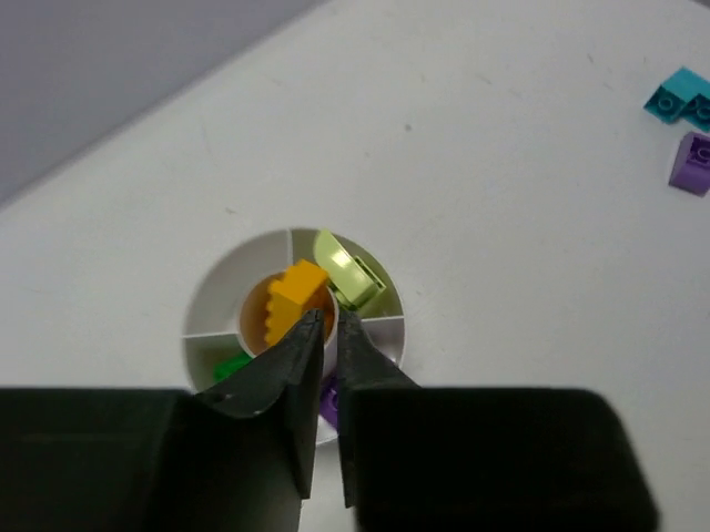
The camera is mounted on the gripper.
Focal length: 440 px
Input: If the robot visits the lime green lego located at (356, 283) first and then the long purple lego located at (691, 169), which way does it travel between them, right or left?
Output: Right
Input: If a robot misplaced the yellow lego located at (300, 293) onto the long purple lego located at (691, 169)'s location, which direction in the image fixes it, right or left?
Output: Left
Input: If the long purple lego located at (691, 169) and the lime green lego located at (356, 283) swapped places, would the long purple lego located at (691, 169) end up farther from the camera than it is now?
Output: No
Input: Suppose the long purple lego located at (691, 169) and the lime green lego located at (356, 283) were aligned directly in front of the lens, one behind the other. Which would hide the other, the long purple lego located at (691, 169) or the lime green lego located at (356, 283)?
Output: The lime green lego
